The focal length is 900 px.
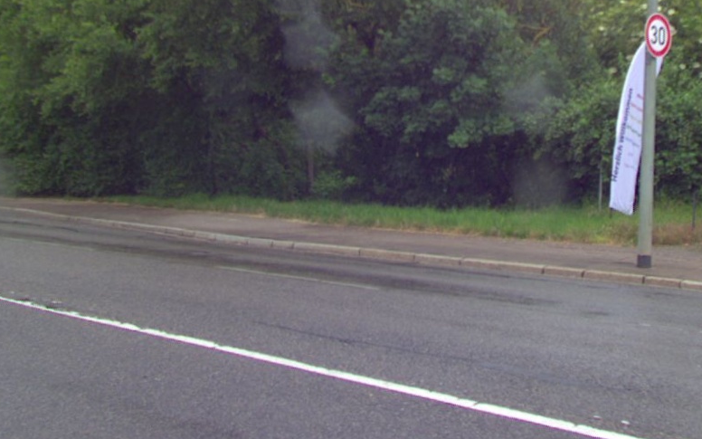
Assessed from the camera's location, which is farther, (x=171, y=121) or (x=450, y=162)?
(x=171, y=121)

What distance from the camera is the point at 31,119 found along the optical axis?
3293cm

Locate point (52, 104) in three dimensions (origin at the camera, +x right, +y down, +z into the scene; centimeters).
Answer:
(-962, -365, 2968)

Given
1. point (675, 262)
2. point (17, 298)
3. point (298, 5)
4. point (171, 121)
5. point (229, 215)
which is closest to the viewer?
point (17, 298)

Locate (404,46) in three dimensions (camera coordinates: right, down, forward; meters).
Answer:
(1.22, -3.80, 20.09)

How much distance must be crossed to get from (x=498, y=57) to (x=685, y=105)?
7.27 metres

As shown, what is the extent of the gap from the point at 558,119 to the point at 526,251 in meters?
4.65

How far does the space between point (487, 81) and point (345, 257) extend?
6.74 meters

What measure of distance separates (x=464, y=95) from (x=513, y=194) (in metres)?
3.71

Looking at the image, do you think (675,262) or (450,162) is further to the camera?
(450,162)

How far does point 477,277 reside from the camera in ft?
42.0

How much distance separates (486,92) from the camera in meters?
19.6

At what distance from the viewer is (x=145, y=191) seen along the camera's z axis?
30.8 meters

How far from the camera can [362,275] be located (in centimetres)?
1264

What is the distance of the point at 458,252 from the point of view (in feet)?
49.6

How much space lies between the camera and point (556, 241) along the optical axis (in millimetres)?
15844

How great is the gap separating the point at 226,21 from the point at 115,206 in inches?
435

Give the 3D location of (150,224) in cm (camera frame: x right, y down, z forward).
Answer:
(-515, 7, 2376)

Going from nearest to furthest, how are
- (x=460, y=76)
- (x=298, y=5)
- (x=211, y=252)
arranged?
(x=211, y=252)
(x=460, y=76)
(x=298, y=5)

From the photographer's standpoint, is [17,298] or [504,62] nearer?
[17,298]

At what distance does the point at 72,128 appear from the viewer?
31680 mm

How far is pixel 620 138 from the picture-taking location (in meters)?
18.1

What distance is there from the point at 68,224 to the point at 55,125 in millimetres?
8103
